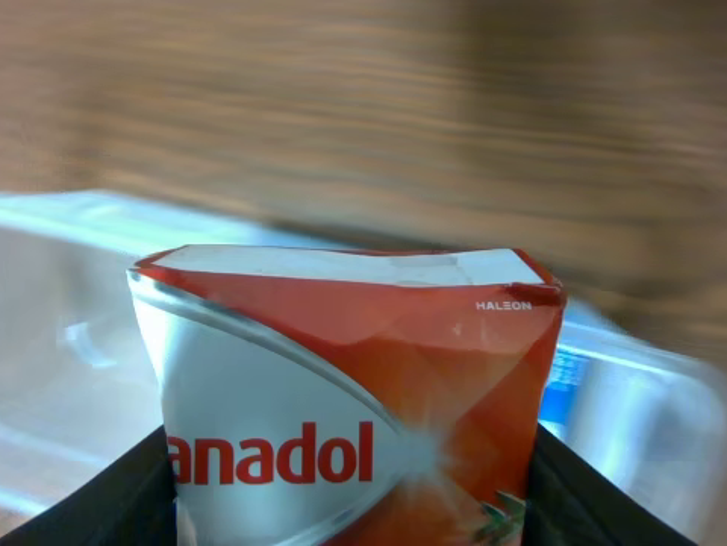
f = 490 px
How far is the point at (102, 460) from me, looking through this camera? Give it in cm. Roughly 31.9 cm.
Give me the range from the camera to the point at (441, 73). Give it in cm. Roughly 23.6 cm.
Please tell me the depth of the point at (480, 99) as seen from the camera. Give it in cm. Roughly 23.6 cm.
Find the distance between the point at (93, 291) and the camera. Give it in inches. Roughly 11.3 in.
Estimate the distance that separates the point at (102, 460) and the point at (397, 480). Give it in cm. Roughly 31.6 cm.
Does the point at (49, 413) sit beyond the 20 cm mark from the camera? Yep.
